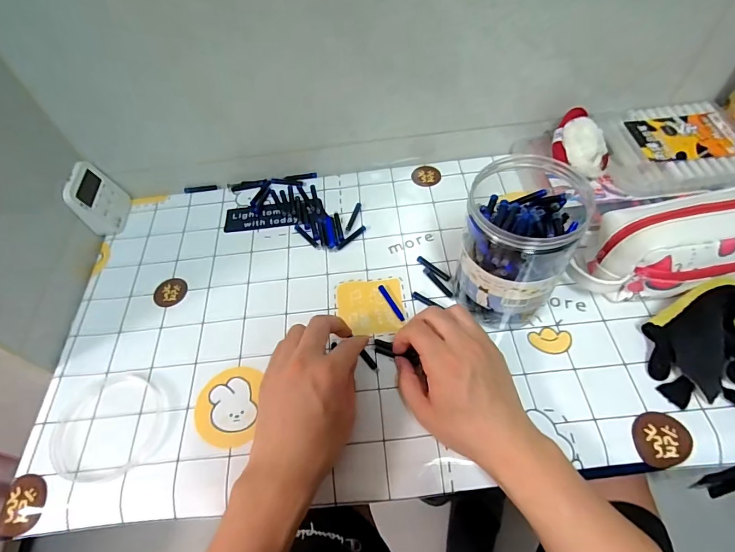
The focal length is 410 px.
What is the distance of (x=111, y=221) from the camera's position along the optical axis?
55.5 cm

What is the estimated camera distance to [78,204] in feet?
1.689

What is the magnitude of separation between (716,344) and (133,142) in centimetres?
70.9

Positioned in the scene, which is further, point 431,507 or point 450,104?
point 431,507

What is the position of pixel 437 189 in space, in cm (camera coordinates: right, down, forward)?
(9.6, -11.9, 55.9)

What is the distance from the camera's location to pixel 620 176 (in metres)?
0.501

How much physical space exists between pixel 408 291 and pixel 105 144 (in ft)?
1.462

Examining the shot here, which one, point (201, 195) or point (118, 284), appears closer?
point (118, 284)

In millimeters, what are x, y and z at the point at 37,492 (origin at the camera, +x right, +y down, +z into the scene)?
(-304, 199, 375)

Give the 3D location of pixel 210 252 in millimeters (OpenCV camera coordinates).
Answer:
(-204, -31, 530)

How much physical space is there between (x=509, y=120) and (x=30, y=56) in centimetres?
57.6

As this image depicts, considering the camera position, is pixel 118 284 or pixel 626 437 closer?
pixel 626 437

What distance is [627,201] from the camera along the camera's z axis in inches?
19.28

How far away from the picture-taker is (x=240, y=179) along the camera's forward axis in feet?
1.950

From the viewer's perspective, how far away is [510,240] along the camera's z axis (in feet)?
1.109

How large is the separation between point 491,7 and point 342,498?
515 mm

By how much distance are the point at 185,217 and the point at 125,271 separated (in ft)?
0.345

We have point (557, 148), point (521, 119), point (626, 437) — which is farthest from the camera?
point (521, 119)

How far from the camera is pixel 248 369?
42.9 cm

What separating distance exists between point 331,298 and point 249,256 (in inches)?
5.13

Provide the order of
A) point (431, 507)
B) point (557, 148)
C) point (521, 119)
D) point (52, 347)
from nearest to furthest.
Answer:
point (52, 347) < point (557, 148) < point (521, 119) < point (431, 507)

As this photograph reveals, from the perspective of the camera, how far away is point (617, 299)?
1.417ft

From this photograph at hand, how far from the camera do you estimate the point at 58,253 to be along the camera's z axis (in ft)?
1.604
